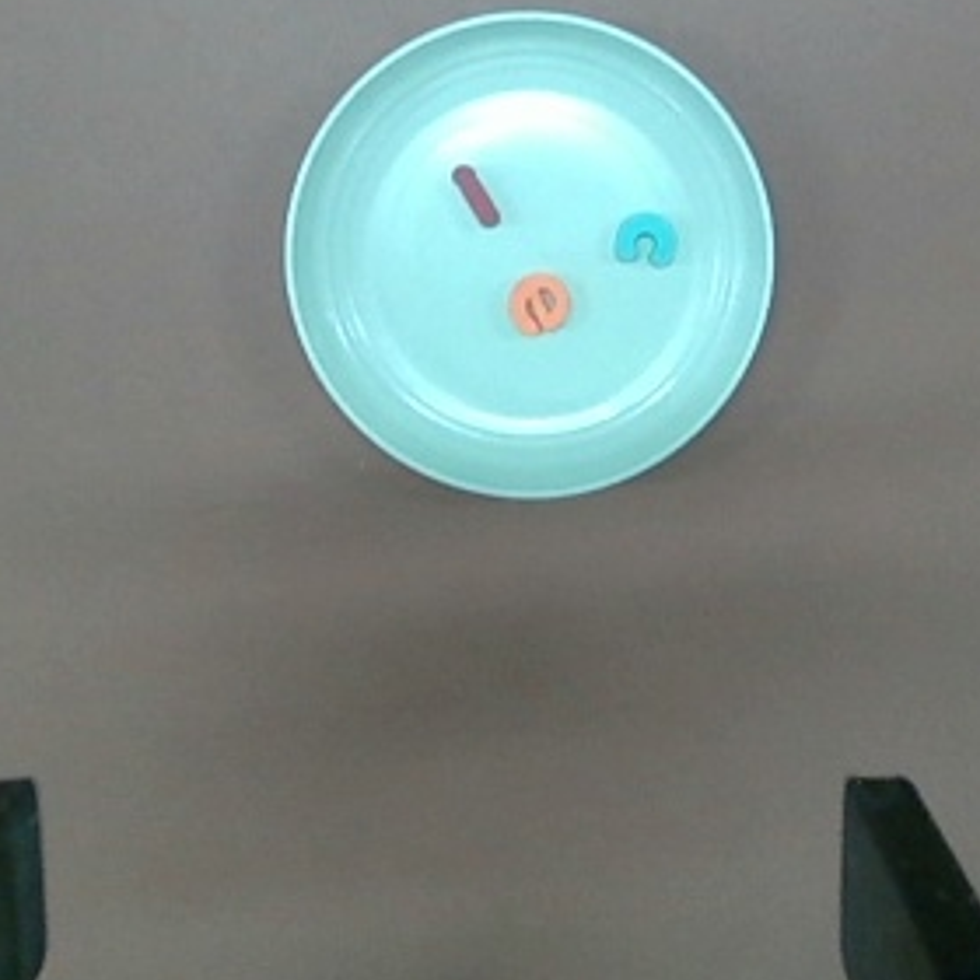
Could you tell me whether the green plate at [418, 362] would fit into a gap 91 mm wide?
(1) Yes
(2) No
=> 2
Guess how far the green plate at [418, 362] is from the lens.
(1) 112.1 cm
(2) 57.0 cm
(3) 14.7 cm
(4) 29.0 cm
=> 2
